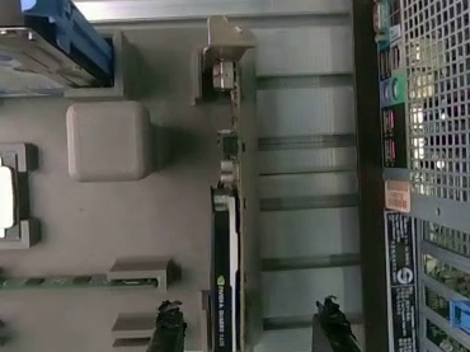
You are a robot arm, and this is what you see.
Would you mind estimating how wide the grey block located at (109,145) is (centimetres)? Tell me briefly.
The real-world width of the grey block located at (109,145) is close to 3.0 cm.
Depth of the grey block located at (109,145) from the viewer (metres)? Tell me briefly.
The depth of the grey block located at (109,145) is 0.180 m.
